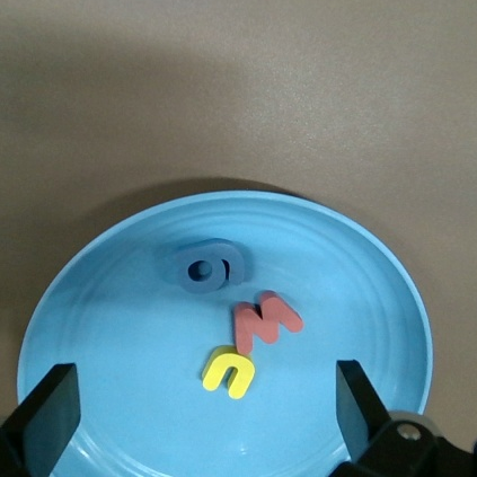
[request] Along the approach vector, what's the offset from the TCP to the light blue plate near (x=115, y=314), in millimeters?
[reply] 47
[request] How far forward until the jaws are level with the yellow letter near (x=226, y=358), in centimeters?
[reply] 5.2
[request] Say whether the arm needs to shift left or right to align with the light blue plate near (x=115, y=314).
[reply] left
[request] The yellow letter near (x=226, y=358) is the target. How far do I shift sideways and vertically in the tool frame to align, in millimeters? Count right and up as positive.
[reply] (6, -21)
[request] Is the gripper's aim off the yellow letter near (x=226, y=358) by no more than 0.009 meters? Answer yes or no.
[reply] no
